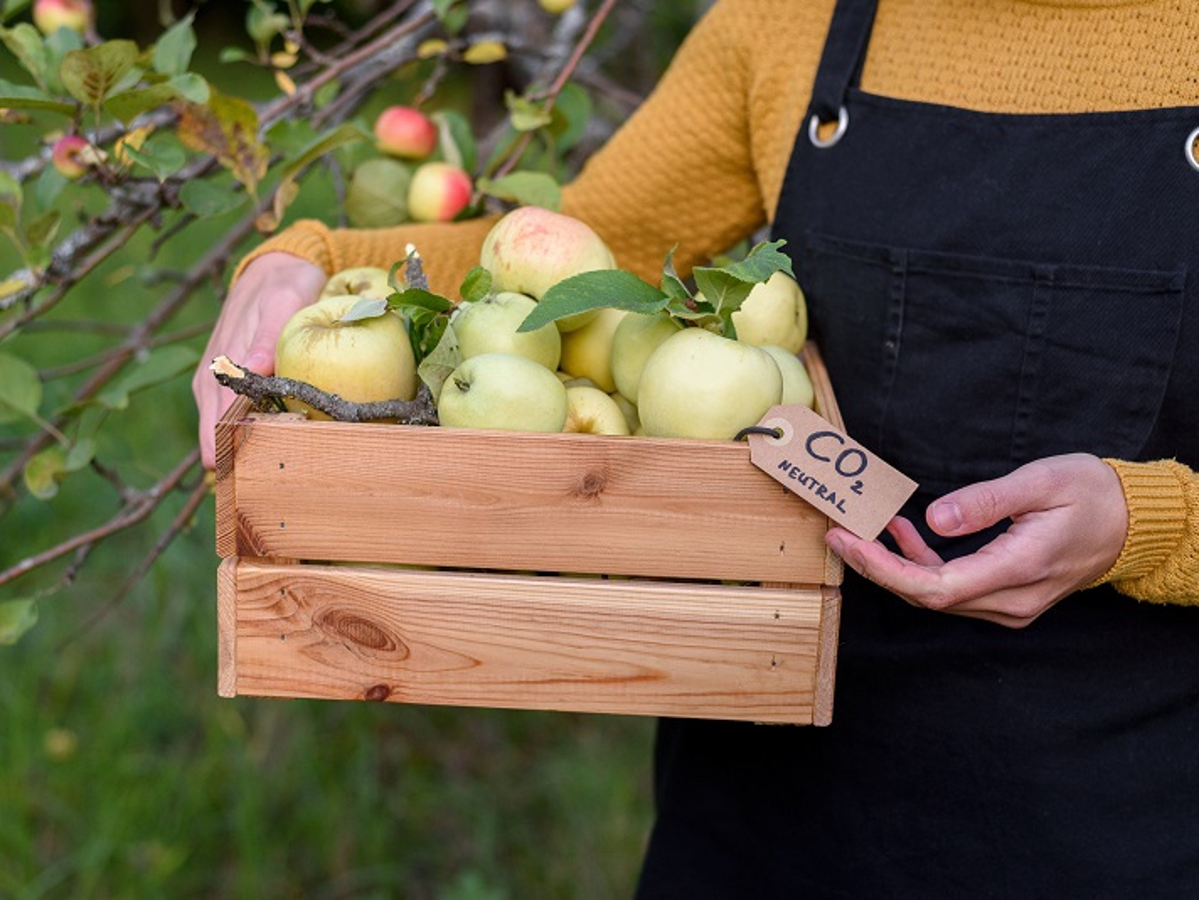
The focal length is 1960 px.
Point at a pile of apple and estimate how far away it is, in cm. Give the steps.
Pixel: (559, 353)
Opposite edges: (287, 332), (802, 368)
Apparent span = √((802 − 287)² + (368 − 332)²) = 516 px
Actual span ≈ 30.1 cm
Depth = focal length × actual span / apparent span = 1960 × 30.1 / 516 = 114.3 cm
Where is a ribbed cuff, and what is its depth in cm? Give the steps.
Pixel: (1149, 516)
Opposite edges: (1137, 577), (1162, 460)
Apparent span = √((1162 − 1137)² + (577 − 460)²) = 120 px
Actual span ≈ 6.6 cm
Depth = focal length × actual span / apparent span = 1960 × 6.6 / 120 = 107.8 cm
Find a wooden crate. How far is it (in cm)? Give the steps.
Pixel: (519, 570)
Opposite edges: (221, 545), (837, 595)
Apparent span = √((837 − 221)² + (595 − 545)²) = 618 px
Actual span ≈ 33.6 cm
Depth = focal length × actual span / apparent span = 1960 × 33.6 / 618 = 106.6 cm
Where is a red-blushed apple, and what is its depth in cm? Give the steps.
Pixel: (346, 354)
Opposite edges: (278, 341), (415, 366)
Apparent span = √((415 − 278)² + (366 − 341)²) = 139 px
Actual span ≈ 7.9 cm
Depth = focal length × actual span / apparent span = 1960 × 7.9 / 139 = 111.4 cm
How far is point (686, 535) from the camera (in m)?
1.058
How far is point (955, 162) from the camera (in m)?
1.238
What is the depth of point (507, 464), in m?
1.037
